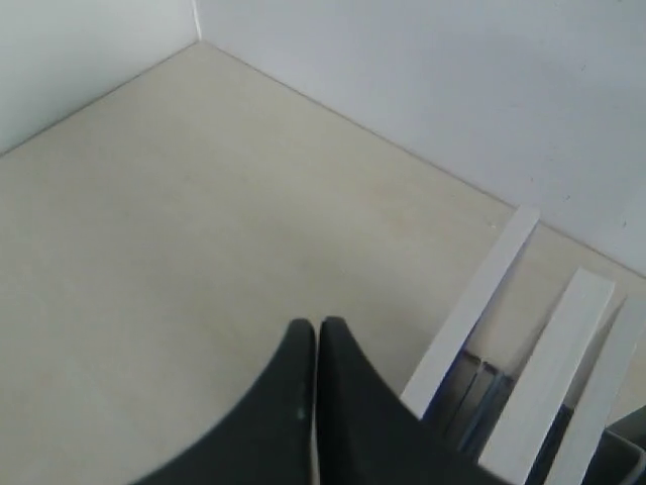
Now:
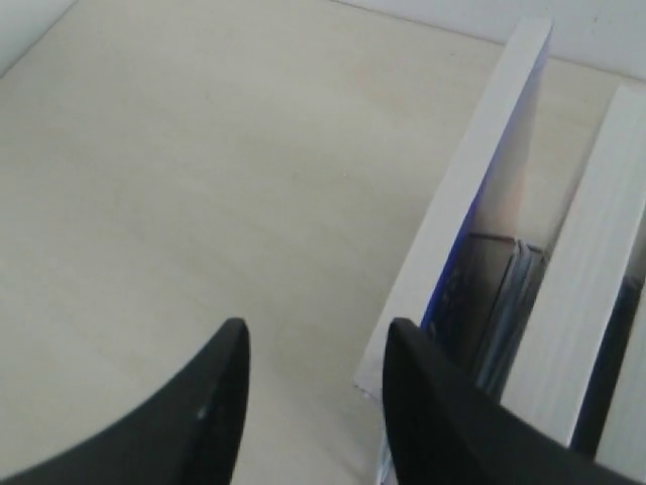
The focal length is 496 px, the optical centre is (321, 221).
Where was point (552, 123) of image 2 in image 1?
[526, 272]
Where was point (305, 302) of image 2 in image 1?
hidden
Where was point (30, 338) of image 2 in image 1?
[41, 356]
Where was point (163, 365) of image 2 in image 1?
[158, 406]
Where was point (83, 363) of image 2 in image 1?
[85, 389]
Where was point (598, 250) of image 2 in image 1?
[548, 382]
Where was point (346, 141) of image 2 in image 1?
[356, 246]
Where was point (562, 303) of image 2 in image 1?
[521, 412]
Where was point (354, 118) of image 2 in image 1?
[366, 228]
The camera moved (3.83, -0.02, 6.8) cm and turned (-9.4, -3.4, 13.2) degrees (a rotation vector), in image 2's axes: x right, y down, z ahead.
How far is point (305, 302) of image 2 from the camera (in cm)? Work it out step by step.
In image 1: hidden, so can't triangulate
Depth ≈ 36.7 cm
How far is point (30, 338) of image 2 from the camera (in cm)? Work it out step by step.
In image 1: (41, 356)
Lens distortion: small
Without the rotation = (41, 356) rotated by (9.4, 3.4, -13.2) degrees = (115, 322)
Disparity in x = 115 - 30 = 85 px
Pixels from centre = 115 - 321 = -206 px
Depth = (focal length × move right - pixels from centre × move ahead) / disparity = (496 × 3.83 - (-206) × 6.8) / 85 = (1899.68 - (-1400.8)) / 85 = 3300.48 / 85 = 38.8 cm
